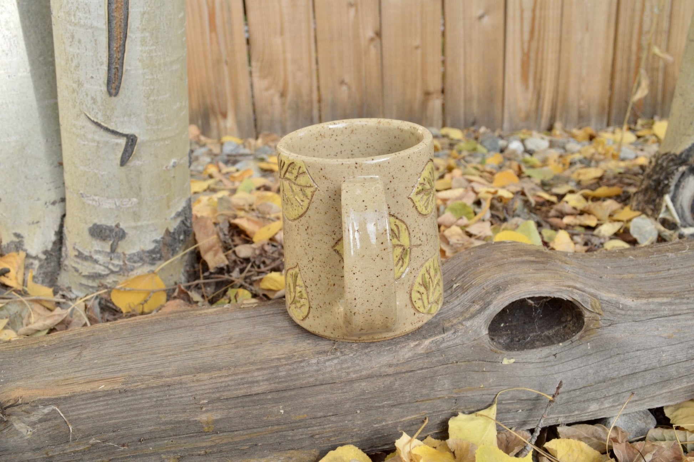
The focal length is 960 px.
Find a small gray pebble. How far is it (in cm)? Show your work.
Pixel: (633, 422)
Opposite edges: (597, 422), (656, 423)
Size in the image = √((656 − 597)² + (423 − 422)²) = 59 px
Actual size ≈ 3.5 cm
Depth = focal length × actual size / size in the image = 960 × 3.5 / 59 = 56.9 cm
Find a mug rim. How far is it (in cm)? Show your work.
Pixel: (357, 121)
Opposite edges: (277, 144), (431, 135)
Size in the image = √((431 − 277)² + (144 − 135)²) = 154 px
Actual size ≈ 8.6 cm
Depth = focal length × actual size / size in the image = 960 × 8.6 / 154 = 53.6 cm
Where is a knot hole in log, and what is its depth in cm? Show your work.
Pixel: (536, 323)
Opposite edges: (488, 332), (583, 314)
Size in the image = √((583 − 488)² + (332 − 314)²) = 97 px
Actual size ≈ 5.6 cm
Depth = focal length × actual size / size in the image = 960 × 5.6 / 97 = 55.4 cm
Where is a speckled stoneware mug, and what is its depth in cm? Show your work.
Pixel: (360, 227)
Opposite edges: (354, 119), (366, 340)
Size in the image = √((366 − 354)² + (340 − 119)²) = 221 px
Actual size ≈ 11.8 cm
Depth = focal length × actual size / size in the image = 960 × 11.8 / 221 = 51.3 cm
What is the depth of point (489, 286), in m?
0.55
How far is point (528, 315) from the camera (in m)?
0.56
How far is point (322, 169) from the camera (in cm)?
49.5
